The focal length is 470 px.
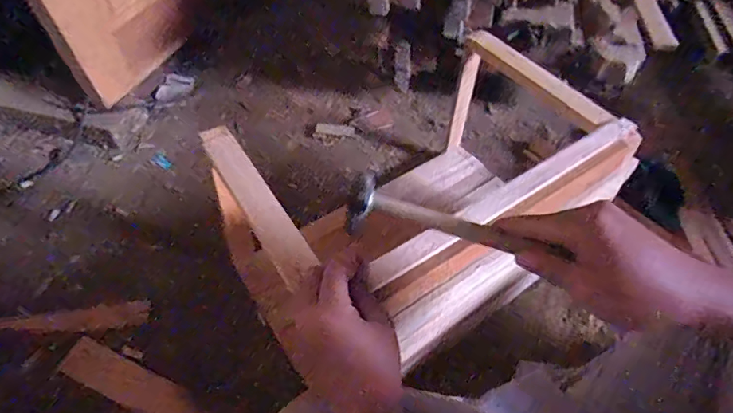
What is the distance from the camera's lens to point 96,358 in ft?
2.315

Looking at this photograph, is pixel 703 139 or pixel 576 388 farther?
pixel 703 139

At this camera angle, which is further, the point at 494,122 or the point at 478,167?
the point at 494,122

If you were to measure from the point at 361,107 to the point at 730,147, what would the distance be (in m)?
0.864

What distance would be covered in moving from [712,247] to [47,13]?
4.205ft

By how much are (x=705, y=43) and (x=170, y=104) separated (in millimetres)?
1276

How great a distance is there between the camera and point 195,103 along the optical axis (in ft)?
3.789

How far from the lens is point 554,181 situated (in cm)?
58.5

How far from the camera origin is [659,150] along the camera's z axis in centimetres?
103.1

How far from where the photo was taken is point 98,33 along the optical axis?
95.0cm

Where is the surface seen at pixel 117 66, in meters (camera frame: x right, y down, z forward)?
(-0.513, -0.290, 0.992)

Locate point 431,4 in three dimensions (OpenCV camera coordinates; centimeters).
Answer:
(11.8, -36.5, 84.5)

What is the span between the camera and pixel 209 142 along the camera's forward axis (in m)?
0.616

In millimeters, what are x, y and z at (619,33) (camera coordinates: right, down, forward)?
(569, -388, 1037)

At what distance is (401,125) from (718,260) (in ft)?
2.217

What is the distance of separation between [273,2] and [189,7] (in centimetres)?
20.7

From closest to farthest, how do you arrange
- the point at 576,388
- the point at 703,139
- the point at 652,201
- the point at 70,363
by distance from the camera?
the point at 576,388 → the point at 70,363 → the point at 652,201 → the point at 703,139

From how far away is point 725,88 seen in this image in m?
1.027

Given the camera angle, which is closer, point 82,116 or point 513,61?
point 513,61

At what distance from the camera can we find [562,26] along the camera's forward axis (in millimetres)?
855

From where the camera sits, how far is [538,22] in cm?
85.3

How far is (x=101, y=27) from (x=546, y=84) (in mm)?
858

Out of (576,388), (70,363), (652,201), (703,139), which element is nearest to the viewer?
(576,388)
